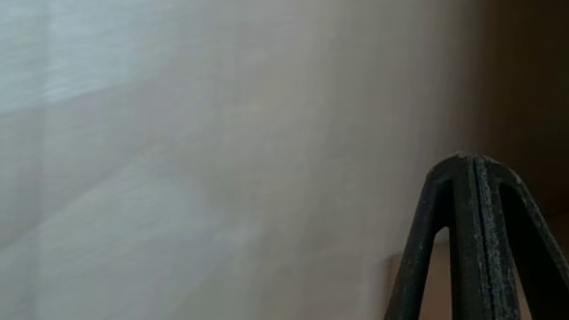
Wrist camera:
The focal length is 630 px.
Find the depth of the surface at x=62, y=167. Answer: Roughly 13 cm.
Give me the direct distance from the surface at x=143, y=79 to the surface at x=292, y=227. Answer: Straight line: 6 cm.
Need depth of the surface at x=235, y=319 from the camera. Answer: 17 cm, roughly.
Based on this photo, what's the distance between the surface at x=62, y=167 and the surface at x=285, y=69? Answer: Looks like 6 cm.
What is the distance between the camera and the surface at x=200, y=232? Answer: Looks like 15 cm.
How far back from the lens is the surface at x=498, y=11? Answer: Roughly 22 cm from the viewpoint.
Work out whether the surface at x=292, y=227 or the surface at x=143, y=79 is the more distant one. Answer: Farther: the surface at x=292, y=227
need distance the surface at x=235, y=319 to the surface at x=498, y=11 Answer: approx 14 cm
